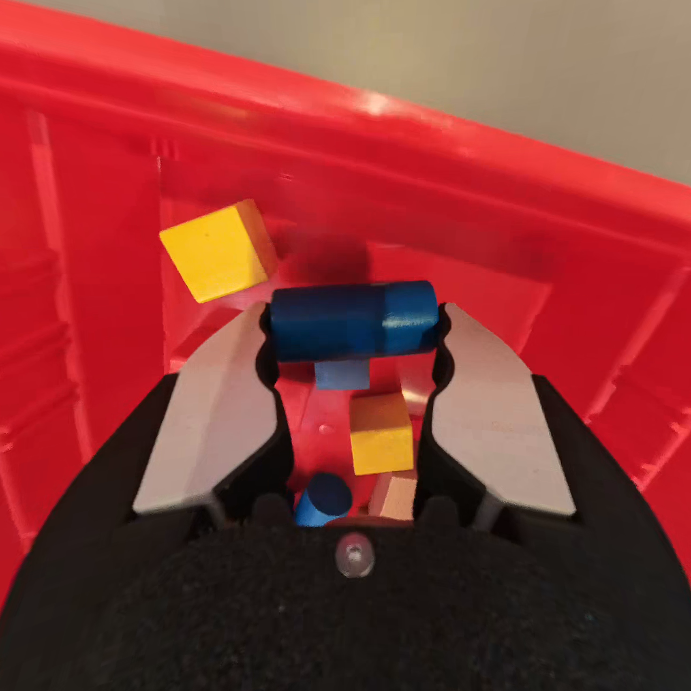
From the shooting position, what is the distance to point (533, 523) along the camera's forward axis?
5.7cm

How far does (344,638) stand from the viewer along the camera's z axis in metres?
0.04

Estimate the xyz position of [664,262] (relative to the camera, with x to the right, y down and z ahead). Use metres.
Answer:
(0.097, -0.026, 0.093)

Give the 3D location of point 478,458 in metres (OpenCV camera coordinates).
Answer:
(0.028, 0.023, 0.068)

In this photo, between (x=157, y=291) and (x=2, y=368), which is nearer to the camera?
(x=2, y=368)

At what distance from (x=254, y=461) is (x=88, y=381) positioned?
0.10 m

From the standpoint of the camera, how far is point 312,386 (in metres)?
0.16

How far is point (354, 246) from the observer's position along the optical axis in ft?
0.48

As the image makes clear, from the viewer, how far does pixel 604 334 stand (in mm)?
125

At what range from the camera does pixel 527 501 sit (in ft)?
0.20

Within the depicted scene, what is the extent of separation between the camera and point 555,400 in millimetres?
80

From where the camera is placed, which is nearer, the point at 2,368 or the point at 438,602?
the point at 438,602

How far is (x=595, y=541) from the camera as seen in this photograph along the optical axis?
55mm

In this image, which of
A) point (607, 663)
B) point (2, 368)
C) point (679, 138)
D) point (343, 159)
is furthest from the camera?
point (679, 138)

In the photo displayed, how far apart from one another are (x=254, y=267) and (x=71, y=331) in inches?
2.50

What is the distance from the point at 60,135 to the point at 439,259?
13.7cm

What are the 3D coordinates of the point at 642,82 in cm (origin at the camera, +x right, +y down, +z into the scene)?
(11.8, -10.5, 11.9)

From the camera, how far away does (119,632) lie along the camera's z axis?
0.04 metres

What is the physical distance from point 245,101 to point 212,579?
68mm

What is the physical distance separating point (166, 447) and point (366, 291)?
0.258 feet

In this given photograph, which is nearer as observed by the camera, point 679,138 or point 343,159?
point 343,159

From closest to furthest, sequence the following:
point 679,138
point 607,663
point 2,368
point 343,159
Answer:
point 607,663 < point 343,159 < point 2,368 < point 679,138

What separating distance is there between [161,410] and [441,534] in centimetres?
6.7
